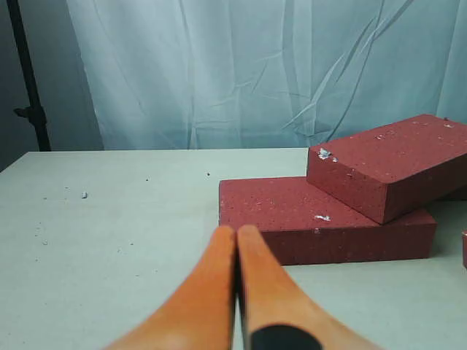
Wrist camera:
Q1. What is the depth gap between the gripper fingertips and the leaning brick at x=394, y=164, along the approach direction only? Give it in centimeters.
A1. 28.0

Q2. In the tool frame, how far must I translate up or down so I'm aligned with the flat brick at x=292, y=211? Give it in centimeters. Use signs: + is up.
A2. -13.3

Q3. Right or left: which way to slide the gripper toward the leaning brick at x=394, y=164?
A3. right

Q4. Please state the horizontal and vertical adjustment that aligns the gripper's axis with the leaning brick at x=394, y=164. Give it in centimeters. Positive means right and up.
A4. (18.1, -7.8)

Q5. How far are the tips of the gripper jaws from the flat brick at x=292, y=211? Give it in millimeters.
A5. 307

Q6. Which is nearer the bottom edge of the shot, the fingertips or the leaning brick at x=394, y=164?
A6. the fingertips

